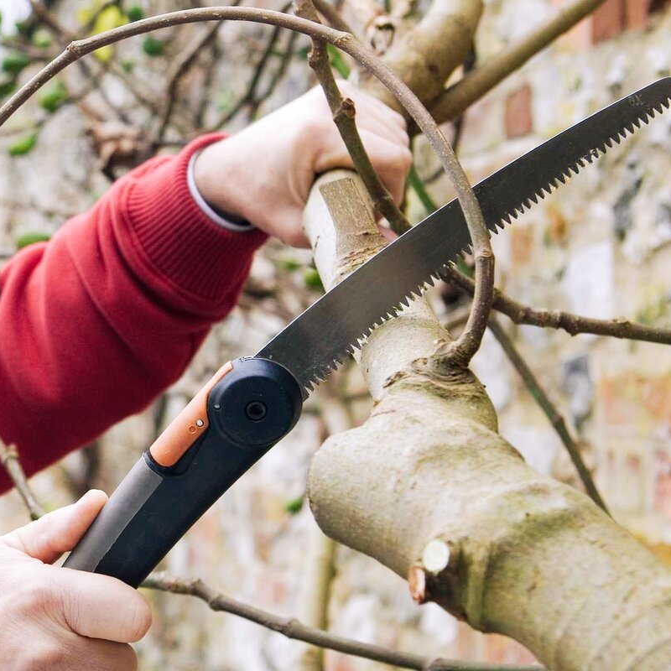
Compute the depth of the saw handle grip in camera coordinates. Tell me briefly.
About 0.581 metres.

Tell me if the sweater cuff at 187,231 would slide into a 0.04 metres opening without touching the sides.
nope

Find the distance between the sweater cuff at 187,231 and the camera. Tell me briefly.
0.885 metres from the camera.

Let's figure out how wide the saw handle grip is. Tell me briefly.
I'd put it at 0.035 metres.

